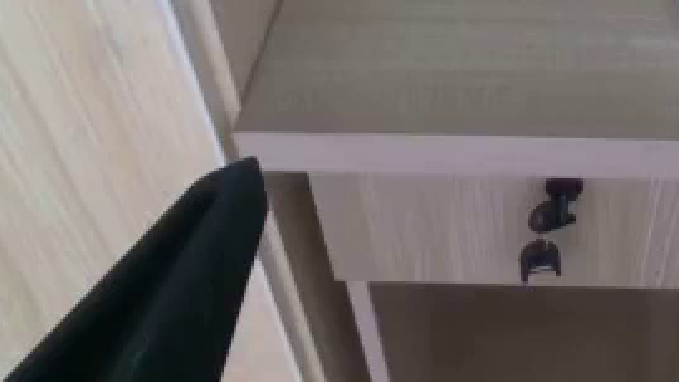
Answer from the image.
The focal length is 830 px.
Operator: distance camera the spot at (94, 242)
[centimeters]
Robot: 52.9cm
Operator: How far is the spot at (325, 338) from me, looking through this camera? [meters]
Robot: 0.627m
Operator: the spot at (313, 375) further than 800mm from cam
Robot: No
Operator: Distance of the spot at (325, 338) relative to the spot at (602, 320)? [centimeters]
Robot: 46.9cm
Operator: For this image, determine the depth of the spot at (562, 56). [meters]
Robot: 0.451m
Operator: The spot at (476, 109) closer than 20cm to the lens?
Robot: No
